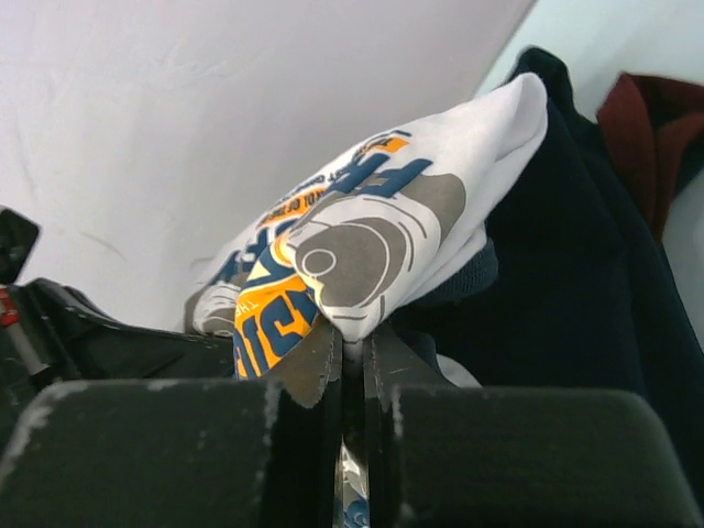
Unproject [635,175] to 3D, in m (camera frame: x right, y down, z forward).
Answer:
(0.126, -0.042, 0.194)

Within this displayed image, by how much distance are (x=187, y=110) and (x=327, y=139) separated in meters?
0.118

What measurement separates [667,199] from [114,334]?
279 millimetres

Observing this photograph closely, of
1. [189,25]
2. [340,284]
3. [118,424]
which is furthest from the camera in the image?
[189,25]

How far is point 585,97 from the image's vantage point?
231 millimetres

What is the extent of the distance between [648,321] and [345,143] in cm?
29.0

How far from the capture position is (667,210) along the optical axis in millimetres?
179

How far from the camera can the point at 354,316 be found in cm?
11.4

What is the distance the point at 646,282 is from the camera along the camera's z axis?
173 millimetres

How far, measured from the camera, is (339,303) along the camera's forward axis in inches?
4.63

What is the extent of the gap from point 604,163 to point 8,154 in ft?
1.370

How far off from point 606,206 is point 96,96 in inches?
13.94

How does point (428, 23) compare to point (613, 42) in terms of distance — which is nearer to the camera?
point (613, 42)

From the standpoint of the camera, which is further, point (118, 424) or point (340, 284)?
point (340, 284)

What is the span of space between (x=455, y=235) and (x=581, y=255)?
9.4 cm

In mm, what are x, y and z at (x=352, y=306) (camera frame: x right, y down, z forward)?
(-1, 10, 116)

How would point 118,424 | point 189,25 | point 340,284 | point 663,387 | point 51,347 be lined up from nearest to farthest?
1. point 118,424
2. point 340,284
3. point 663,387
4. point 51,347
5. point 189,25

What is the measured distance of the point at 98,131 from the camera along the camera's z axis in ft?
1.117

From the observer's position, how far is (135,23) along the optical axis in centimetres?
30.2

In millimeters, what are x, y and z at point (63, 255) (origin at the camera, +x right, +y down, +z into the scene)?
(-276, -11, 400)

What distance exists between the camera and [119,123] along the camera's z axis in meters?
0.340

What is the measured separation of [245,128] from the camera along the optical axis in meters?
0.365
